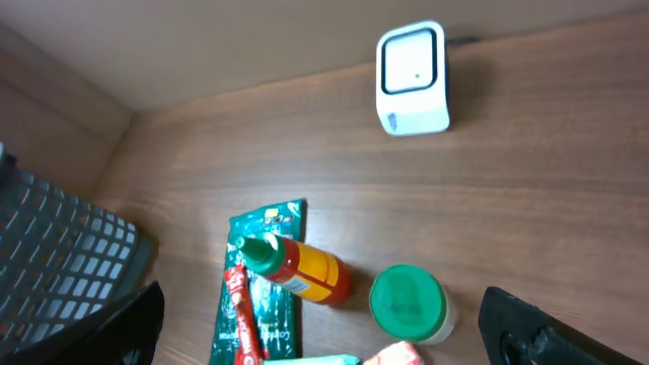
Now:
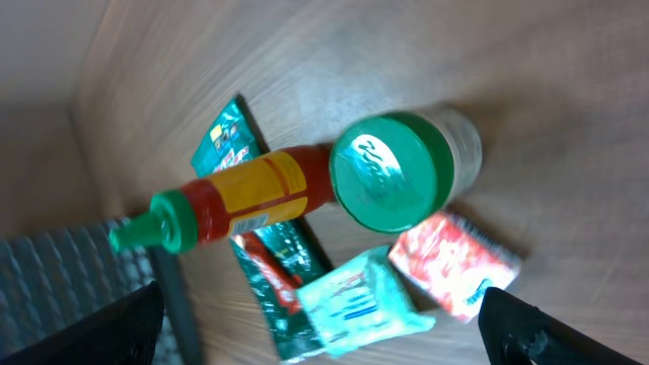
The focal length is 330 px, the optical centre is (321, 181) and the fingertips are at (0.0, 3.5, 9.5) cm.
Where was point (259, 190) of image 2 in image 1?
[316, 268]
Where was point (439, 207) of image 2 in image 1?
[428, 337]
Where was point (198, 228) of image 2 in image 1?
[280, 268]
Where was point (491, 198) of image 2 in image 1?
[447, 358]
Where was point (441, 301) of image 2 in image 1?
out of view
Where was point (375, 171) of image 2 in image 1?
[403, 295]
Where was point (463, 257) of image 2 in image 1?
out of view
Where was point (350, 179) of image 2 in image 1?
[384, 292]
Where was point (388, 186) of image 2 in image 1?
[407, 308]
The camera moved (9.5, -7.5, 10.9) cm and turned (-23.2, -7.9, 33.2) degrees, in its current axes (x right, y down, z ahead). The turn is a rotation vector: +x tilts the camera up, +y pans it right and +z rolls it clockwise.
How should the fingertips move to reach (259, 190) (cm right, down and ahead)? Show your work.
Same point in image 1: (316, 268)
Lens distortion: small
Corrected for the turn = (316, 268) rotated by (23.2, 7.9, -33.2) degrees = (370, 115)
Disparity in x = 370 - 259 = 111 px
Pixels from centre = 370 - 321 = 49 px
Depth = (focal length × move right - pixels from centre × move ahead) / disparity = (330 × 9.5 - 49 × 10.9) / 111 = (3135 - 534.1) / 111 = 2600.9 / 111 = 23.4 cm
Right of the camera = (x - centre x) × depth / focal length = (259 - 321) × 23.4 / 330 = -4.4 cm
Down from the camera = (y - centre y) × depth / focal length = (190 - 181) × 23.4 / 330 = 0.6 cm
From the fingertips = (right, down, depth) - fingertips = (-4.4, 0.6, 23.4) - (0.0, 3.5, 9.5) = (-4.4, -2.9, 13.9) cm
Between the fingers? no
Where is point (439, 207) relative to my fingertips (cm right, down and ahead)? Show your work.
Same point in image 1: (428, 337)
Lens distortion: small
Corrected for the turn = (428, 337) rotated by (23.2, 7.9, -33.2) degrees = (503, 110)
Disparity in y = 110 - 207 = -97 px
Pixels from centre = 110 - 181 = -71 px
Depth = (focal length × move down - pixels from centre × move ahead) / disparity = (330 × (-7.5) - (-71) × 10.9) / (-97) = (-2475 - (-773.9)) / (-97) = -1701.1 / (-97) = 17.5 cm
Right of the camera = (x - centre x) × depth / focal length = (439 - 321) × 17.5 / 330 = 6.3 cm
Down from the camera = (y - centre y) × depth / focal length = (207 - 181) × 17.5 / 330 = 1.4 cm
From the fingertips = (right, down, depth) - fingertips = (6.3, 1.4, 17.5) - (0.0, 3.5, 9.5) = (6.3, -2.1, 8.0) cm
Between the fingers? no
